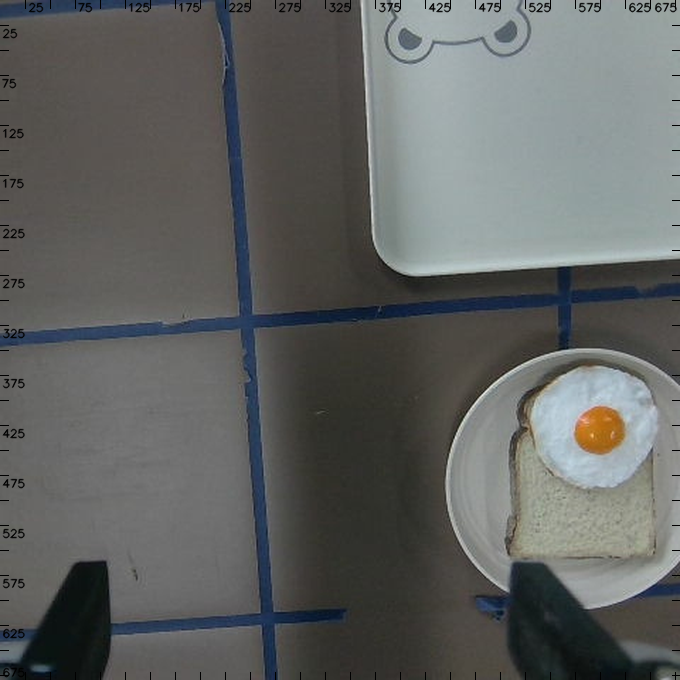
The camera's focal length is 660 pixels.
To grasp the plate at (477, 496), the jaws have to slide right.
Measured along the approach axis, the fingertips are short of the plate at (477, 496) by 34.1 centimetres.
